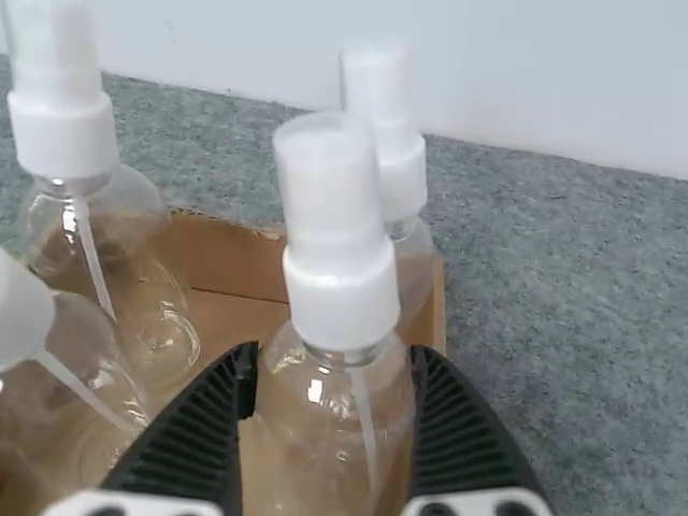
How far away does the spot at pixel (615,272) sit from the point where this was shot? Approx. 30.2 cm.
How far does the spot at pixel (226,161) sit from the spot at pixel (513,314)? Approx. 21.0 cm.
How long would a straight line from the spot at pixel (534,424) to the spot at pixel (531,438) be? Approx. 0.7 cm.
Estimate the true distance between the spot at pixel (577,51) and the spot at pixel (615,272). Approx. 13.6 cm.
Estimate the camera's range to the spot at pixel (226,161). Approx. 33.2 cm.
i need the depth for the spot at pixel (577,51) Approx. 29.1 cm.
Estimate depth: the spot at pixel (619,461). Approx. 22.6 cm.
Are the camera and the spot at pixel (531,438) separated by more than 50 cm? No.
